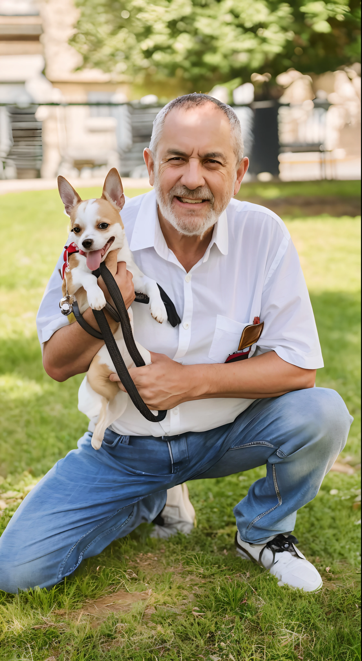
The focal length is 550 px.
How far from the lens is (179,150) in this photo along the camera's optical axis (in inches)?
79.0

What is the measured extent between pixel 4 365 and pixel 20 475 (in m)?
1.64

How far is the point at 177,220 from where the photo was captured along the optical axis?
209 centimetres

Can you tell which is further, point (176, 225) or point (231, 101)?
point (231, 101)

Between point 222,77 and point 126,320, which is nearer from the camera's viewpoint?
point 126,320

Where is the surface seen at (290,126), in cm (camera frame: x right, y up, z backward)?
(239, 444, -1204)

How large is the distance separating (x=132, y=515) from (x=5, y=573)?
0.56 m

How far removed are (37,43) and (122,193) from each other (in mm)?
17696

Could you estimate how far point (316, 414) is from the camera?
2111mm

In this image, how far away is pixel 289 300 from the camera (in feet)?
7.13

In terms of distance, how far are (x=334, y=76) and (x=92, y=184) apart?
11.8 metres

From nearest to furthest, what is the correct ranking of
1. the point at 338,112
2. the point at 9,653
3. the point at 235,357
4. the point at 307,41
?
1. the point at 9,653
2. the point at 235,357
3. the point at 307,41
4. the point at 338,112

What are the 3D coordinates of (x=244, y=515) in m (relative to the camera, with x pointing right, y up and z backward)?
(0.27, -0.78, -2.34)

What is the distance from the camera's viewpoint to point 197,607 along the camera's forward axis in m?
2.05

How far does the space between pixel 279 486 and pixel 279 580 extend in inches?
14.6

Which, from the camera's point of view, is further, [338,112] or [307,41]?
[338,112]

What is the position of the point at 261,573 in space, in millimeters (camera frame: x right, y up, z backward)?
(324, -978, -2219)

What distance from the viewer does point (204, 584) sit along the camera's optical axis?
2.21 metres

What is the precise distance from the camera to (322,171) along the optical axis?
1291cm

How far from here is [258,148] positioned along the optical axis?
11289 mm

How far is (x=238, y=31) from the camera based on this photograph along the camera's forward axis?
10945 millimetres

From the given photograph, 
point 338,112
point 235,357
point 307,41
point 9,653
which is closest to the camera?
point 9,653

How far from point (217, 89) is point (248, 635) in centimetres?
1187
